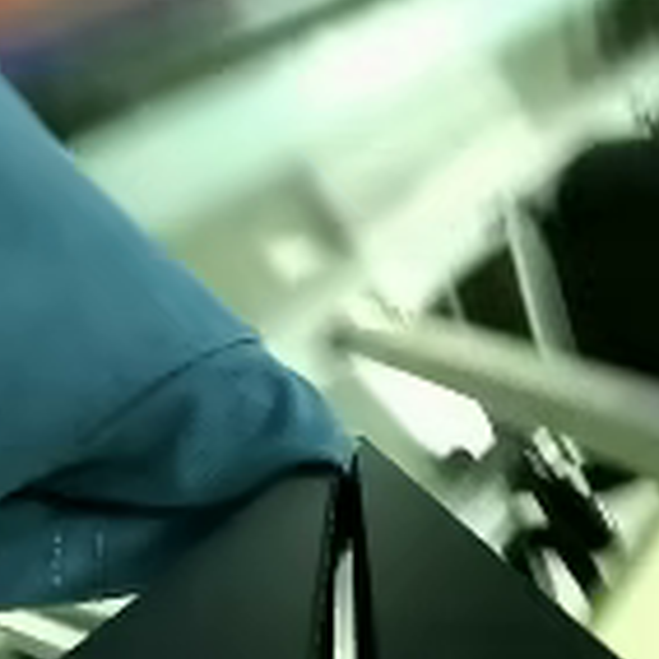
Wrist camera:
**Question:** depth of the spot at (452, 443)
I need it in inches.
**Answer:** Approx. 19.1 inches

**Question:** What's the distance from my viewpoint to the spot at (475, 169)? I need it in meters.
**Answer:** Approx. 0.496 meters

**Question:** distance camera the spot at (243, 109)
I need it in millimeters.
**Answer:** Approx. 392 millimeters

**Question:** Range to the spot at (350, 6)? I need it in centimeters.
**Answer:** Approx. 43.0 centimeters

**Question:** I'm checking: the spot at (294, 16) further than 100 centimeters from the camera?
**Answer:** No

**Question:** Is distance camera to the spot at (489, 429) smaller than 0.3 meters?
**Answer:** No

